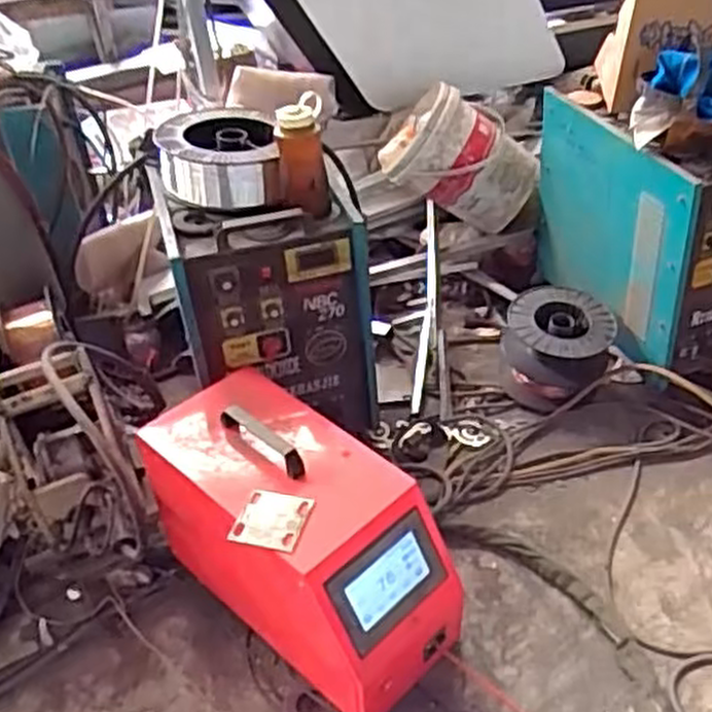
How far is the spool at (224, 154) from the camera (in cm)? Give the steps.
Edge pixels: (159, 160), (279, 160)
True span ~ 24.2 cm
Span in pixels = 279 - 159 = 120 px
Focal length ~ 820 px
Depth = focal length * true span / span in pixels = 820 * 24.2 / 120 = 165.4 cm
